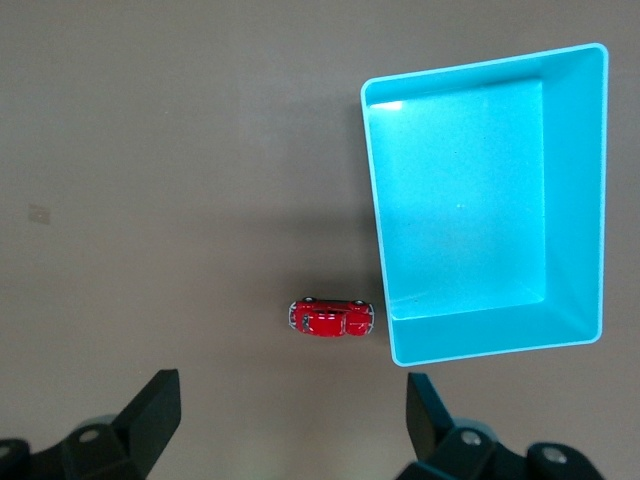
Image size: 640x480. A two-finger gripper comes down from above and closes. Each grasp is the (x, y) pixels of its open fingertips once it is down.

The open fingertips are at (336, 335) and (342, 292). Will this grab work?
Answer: Yes

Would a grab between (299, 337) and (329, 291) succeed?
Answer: Yes

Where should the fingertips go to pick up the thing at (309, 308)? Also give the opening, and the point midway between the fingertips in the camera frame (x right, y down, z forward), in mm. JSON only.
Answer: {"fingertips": [[328, 341], [332, 286]], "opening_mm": 82, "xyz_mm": [11, 101, 537]}

